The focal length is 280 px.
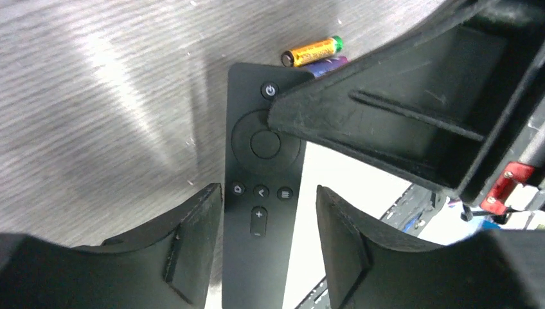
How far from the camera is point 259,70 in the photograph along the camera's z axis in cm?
12.0

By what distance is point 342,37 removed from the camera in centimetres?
18.4

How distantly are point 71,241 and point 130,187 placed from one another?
0.107 ft

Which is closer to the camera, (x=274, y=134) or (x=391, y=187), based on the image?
(x=274, y=134)

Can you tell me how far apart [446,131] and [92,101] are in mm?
141

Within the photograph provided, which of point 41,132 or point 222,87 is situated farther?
point 222,87

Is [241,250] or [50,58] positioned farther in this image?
[241,250]

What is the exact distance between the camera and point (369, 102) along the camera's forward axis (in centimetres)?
10.9

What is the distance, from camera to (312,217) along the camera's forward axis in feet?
0.741

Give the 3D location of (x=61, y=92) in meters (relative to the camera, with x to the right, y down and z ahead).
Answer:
(-0.079, -0.023, 0.102)

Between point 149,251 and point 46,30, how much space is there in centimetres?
8.8

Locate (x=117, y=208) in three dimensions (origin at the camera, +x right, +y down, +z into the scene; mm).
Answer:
(-72, 25, 128)

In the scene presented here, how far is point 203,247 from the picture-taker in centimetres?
11.0

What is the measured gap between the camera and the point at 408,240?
7.1 centimetres

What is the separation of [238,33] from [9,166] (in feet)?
0.355

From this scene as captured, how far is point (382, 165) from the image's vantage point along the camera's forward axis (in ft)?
0.366

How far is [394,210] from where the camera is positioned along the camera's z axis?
32.3 cm
